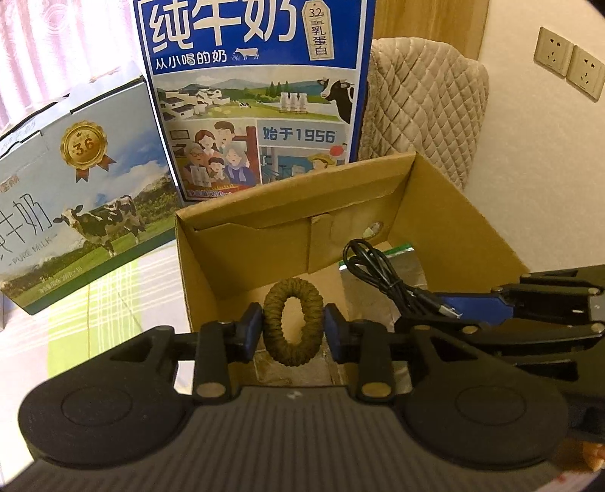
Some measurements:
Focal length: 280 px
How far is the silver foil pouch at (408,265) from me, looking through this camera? 26 cm.
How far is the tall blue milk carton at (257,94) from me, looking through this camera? 25 cm.
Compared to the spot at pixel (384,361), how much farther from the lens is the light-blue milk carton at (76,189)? 13 cm.
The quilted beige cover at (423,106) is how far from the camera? 42 cm.
